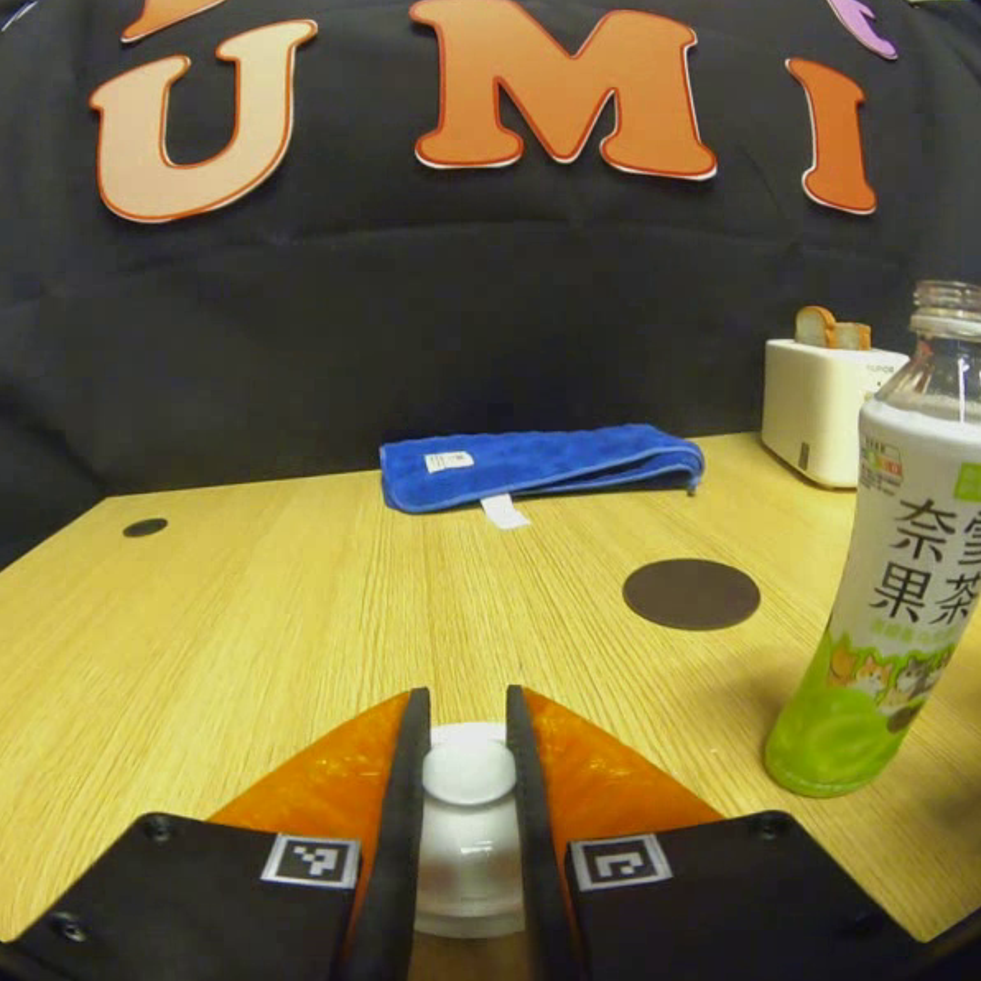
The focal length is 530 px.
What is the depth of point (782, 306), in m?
0.58
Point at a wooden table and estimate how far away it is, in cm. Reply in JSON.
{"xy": [198, 634], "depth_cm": 32.3}
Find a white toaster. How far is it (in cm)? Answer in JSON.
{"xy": [823, 404], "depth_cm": 45.5}
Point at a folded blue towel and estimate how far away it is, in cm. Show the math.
Position in the image: (543, 464)
Edges: (382, 487), (703, 468)
Apparent size = sqrt((703 - 382)^2 + (487 - 468)^2) = 322 px
Actual size: about 34.2 cm
Depth = focal length * actual size / apparent size = 530 * 34.2 / 322 = 56.3 cm
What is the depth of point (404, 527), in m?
0.51
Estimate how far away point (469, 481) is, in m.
0.55
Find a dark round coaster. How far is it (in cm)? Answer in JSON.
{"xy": [692, 595], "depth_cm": 33.1}
